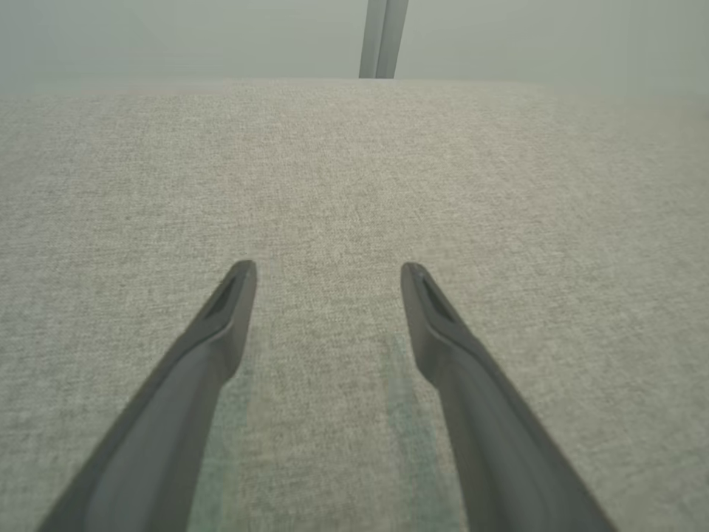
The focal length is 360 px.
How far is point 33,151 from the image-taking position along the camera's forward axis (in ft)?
0.561

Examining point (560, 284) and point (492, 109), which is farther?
point (492, 109)

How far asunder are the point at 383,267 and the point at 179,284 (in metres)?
0.078

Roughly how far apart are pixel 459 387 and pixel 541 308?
87mm

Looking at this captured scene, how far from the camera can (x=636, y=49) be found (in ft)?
2.423

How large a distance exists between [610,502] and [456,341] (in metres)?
0.074

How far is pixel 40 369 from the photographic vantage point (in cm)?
9.9

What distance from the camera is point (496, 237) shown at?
167 mm

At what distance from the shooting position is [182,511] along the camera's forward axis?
60 mm

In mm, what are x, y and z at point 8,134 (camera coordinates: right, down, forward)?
(-202, -77, 182)

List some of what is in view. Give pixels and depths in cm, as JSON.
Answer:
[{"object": "grey weave", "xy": [317, 171], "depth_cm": 18.5}, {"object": "grey upright post", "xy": [383, 37], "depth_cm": 59.8}]

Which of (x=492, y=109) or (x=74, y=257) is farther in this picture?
(x=492, y=109)

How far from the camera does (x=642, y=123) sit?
30.1 cm

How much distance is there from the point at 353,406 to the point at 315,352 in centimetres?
2.0

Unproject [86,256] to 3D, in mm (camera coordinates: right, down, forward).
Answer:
(-104, -3, 128)

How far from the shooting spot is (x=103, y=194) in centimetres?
15.3

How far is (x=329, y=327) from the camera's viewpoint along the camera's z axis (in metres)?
0.124

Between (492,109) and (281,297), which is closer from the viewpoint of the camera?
(281,297)
